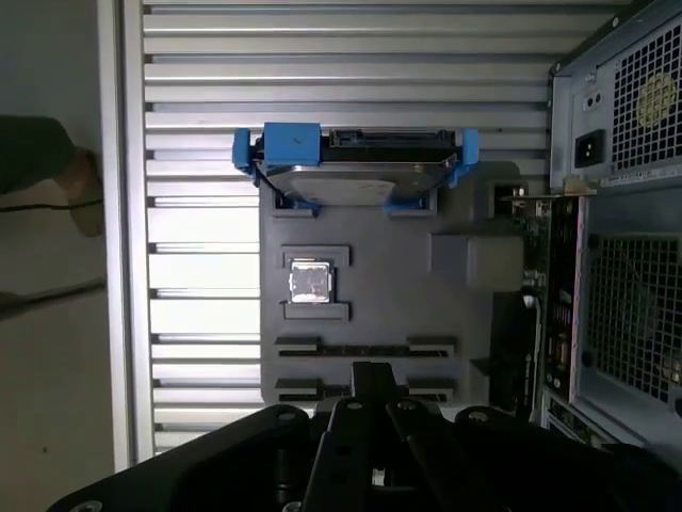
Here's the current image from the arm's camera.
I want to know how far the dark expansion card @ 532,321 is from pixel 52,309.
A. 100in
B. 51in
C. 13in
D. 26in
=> B. 51in
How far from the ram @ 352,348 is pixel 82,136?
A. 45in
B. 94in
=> A. 45in
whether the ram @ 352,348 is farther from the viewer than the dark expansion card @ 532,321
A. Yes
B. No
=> A. Yes
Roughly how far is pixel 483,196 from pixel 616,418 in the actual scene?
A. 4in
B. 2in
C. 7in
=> C. 7in
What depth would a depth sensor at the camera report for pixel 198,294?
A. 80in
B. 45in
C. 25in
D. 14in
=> D. 14in
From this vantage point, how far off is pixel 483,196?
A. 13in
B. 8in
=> A. 13in
